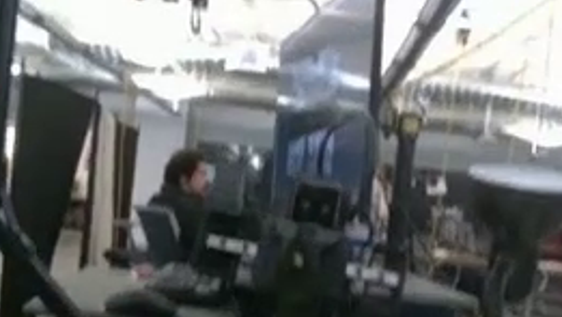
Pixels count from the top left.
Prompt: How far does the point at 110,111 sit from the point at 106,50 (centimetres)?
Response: About 40.8 centimetres, straight-line.

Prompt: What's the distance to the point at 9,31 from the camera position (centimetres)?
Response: It's about 78.6 centimetres away.

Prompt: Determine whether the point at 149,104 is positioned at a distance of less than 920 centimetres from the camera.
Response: Yes.

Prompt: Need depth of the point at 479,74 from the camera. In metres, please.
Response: 4.662 metres or so.

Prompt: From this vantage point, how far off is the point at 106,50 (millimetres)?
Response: I'd estimate 5067 millimetres.

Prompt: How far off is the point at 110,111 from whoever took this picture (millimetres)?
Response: 5119 millimetres or so.

